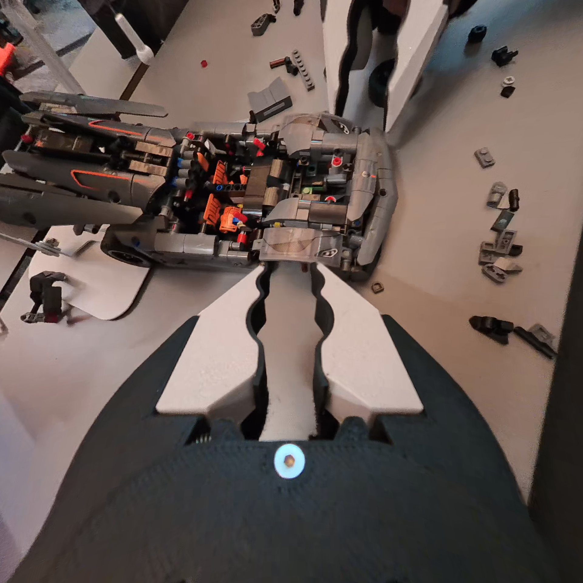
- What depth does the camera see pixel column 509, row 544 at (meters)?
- Around 0.042 m.
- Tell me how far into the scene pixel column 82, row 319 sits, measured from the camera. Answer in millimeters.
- Around 252 mm.
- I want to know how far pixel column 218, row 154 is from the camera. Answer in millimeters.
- Around 211 mm.
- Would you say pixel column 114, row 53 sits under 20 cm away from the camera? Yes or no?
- No.
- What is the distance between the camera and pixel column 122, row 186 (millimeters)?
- Around 174 mm.
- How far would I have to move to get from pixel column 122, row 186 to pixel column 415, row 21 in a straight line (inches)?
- Around 8.5 in.
